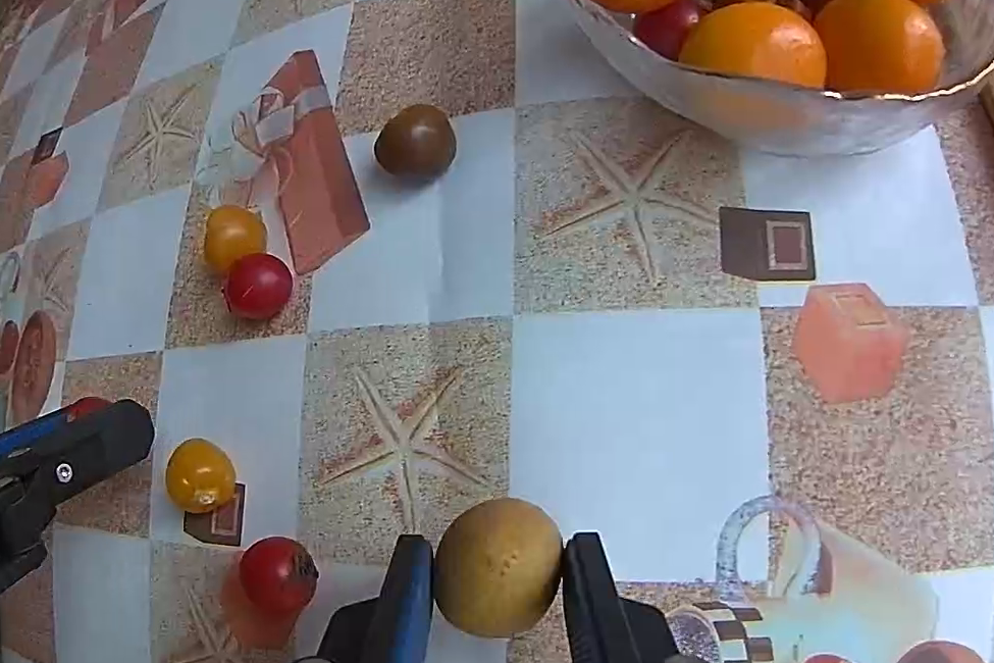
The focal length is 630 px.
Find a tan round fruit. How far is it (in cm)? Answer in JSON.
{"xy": [501, 550], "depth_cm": 11.2}
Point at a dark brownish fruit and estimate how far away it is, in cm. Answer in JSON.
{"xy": [416, 145], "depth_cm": 16.2}
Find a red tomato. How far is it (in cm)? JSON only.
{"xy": [274, 568], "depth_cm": 15.3}
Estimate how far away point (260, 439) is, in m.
0.180
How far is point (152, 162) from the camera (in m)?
0.222
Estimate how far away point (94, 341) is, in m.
0.214
